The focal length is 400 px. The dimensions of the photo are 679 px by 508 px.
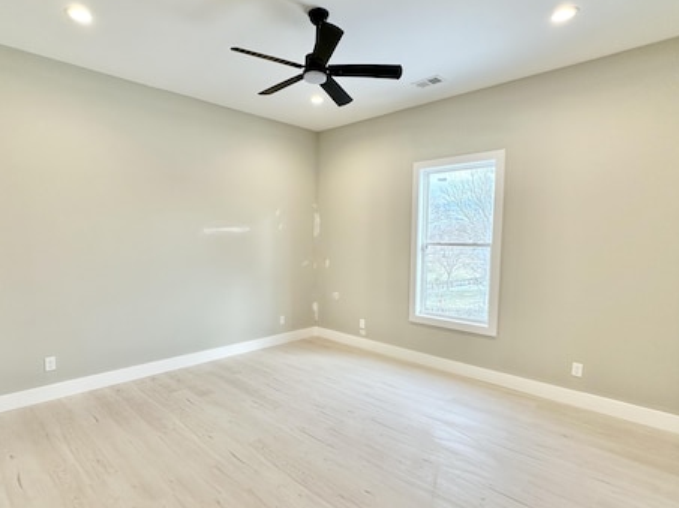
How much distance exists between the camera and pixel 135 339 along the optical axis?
3.73 meters

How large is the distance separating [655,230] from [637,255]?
215 mm

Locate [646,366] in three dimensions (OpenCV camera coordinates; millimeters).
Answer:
(2323, 866, 3168)

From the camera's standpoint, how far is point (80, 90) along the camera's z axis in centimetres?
334

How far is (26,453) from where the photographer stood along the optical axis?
7.89 ft

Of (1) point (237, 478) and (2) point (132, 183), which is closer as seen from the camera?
(1) point (237, 478)

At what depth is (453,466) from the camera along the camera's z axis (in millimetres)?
2493

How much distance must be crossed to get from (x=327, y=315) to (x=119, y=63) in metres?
3.72

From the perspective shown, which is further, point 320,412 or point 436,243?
point 436,243

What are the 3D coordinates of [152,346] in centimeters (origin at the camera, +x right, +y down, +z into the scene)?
(-191, 95, 386)

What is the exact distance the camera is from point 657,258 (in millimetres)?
3135

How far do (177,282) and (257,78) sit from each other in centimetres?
217

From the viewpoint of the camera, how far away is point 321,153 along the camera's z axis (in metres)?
5.49

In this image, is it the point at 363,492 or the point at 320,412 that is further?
the point at 320,412

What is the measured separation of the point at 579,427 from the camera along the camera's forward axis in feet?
10.1

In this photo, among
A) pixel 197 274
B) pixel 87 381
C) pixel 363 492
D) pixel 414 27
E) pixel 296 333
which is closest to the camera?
pixel 363 492

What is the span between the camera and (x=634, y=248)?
3.22 meters

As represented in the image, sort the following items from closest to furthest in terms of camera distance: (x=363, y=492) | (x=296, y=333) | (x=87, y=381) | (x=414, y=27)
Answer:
(x=363, y=492) → (x=414, y=27) → (x=87, y=381) → (x=296, y=333)

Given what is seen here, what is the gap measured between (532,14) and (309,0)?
1.45 metres

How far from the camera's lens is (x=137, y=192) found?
3727 mm

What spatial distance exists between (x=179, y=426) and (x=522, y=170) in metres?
3.63

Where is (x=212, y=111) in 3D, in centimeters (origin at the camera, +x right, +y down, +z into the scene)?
(-141, -155, 432)

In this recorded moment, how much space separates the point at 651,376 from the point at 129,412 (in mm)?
4047
